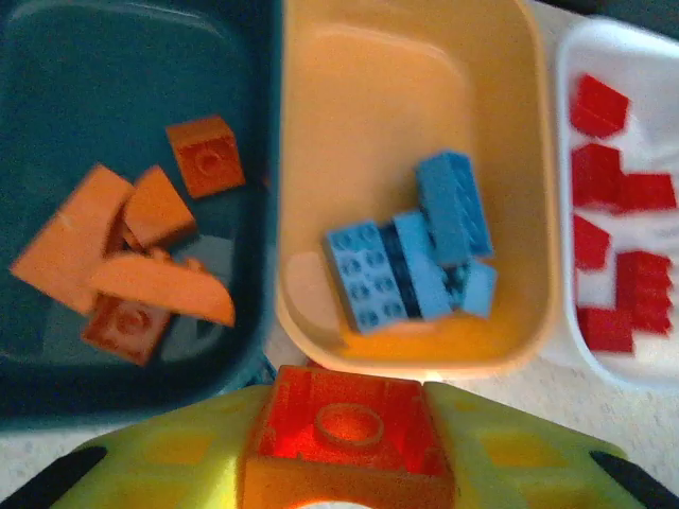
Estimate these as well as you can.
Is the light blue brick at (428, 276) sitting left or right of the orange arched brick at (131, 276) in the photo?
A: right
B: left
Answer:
A
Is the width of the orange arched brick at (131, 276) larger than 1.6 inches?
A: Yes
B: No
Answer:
B
